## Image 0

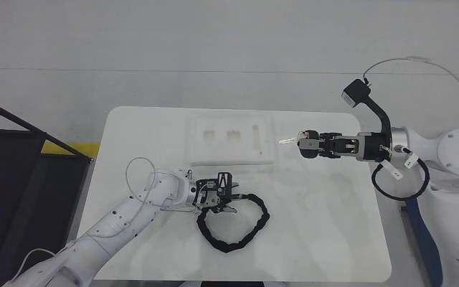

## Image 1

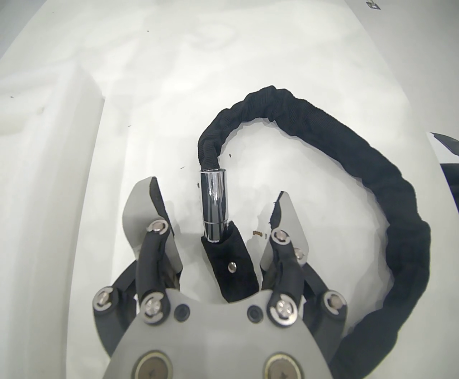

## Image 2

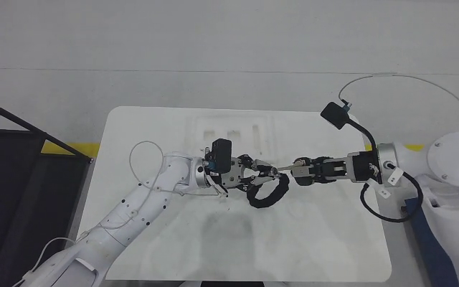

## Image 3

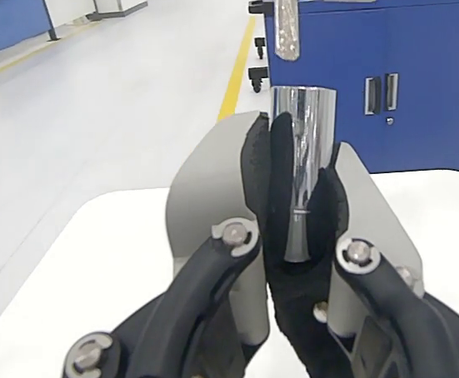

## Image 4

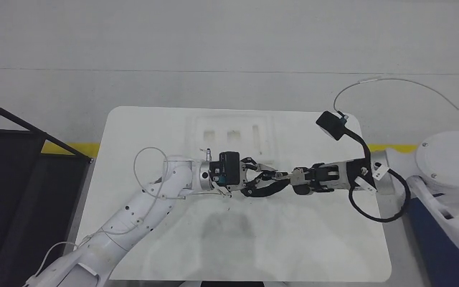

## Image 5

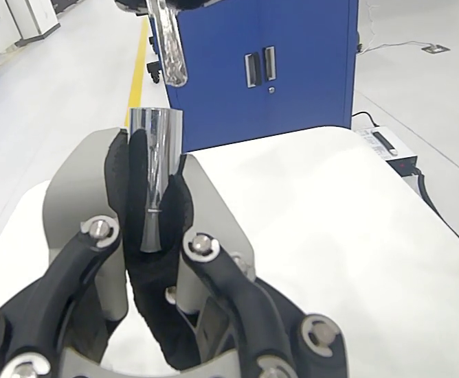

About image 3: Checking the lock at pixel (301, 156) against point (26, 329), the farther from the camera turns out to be point (26, 329).
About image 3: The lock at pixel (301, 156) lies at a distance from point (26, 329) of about seventeen inches.
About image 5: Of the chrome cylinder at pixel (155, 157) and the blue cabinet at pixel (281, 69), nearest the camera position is the chrome cylinder.
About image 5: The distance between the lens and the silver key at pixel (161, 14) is four inches.
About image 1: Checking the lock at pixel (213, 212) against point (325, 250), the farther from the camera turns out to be point (325, 250).
